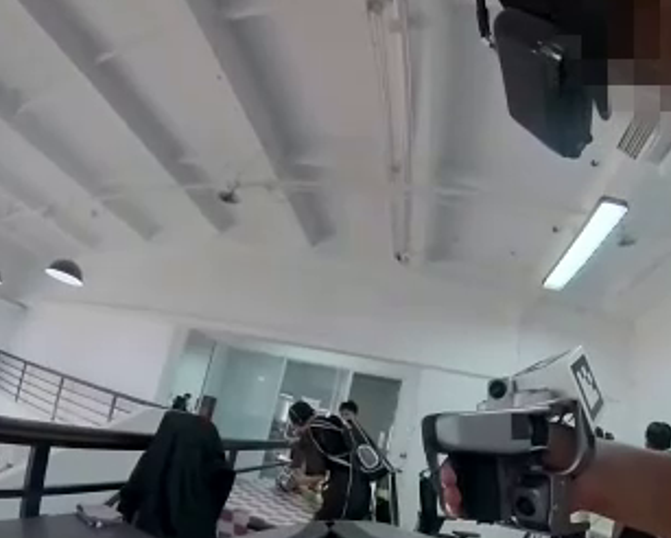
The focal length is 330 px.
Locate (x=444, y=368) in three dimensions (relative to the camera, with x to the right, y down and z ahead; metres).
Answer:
(1.208, 1.049, 3.394)

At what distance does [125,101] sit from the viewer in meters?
2.731

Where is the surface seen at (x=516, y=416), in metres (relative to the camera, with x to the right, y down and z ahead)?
(0.122, 0.092, 0.187)

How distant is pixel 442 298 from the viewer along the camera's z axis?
372.0 cm

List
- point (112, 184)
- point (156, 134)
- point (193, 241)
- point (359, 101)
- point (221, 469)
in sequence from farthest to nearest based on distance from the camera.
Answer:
point (193, 241) → point (112, 184) → point (156, 134) → point (359, 101) → point (221, 469)

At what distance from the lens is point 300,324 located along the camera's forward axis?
3.894 metres

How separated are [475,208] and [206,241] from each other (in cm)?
347.8

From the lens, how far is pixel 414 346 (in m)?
3.563

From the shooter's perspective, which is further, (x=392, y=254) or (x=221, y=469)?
(x=392, y=254)

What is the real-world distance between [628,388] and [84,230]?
7575 millimetres

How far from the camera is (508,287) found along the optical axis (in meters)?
3.649

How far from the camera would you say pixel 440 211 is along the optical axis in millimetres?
3096

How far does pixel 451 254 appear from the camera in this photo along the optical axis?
11.918 ft

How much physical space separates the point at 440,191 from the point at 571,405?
9.065 ft

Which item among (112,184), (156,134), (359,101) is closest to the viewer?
(359,101)

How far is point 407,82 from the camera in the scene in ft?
6.417

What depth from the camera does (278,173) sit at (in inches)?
122.43

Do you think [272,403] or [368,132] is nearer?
[368,132]

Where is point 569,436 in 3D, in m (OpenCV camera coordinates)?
(0.182, 0.117, 0.199)

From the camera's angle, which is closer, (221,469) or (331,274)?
(221,469)

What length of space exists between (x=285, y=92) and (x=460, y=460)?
2825 mm

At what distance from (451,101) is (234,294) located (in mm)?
3225

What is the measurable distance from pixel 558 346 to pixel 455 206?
195.6 cm
